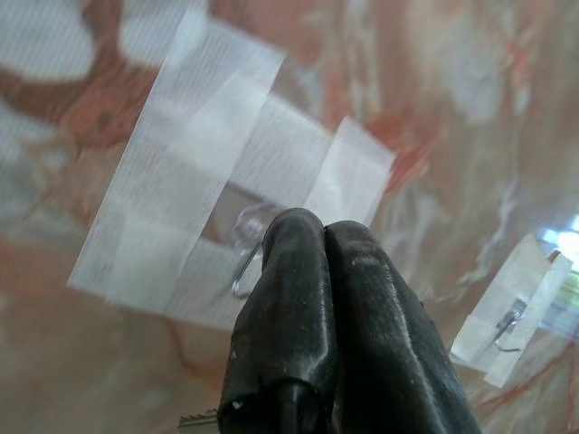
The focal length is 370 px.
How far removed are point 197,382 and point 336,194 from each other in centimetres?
9.7

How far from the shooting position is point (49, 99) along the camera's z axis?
97 millimetres

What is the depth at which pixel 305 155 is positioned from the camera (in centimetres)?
13.6

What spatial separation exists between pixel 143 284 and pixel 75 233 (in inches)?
1.08

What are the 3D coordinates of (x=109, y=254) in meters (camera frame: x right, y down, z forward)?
(-0.057, 0.014, 0.115)

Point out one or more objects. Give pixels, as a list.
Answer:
- small wire hook [243,263]

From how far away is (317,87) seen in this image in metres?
0.13

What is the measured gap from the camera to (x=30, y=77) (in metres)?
0.09

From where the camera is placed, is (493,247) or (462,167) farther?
(493,247)

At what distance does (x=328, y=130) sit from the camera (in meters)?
0.14

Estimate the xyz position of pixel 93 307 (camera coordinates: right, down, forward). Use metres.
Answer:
(-0.064, 0.032, 0.119)

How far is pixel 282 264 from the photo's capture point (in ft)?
0.21

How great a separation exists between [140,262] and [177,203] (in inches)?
0.92

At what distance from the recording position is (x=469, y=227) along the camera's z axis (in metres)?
0.20

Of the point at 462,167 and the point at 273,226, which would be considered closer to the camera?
the point at 273,226

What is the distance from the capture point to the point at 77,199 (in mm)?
106

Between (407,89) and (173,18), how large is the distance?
9.3 cm

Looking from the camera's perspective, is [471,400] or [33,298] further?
[471,400]
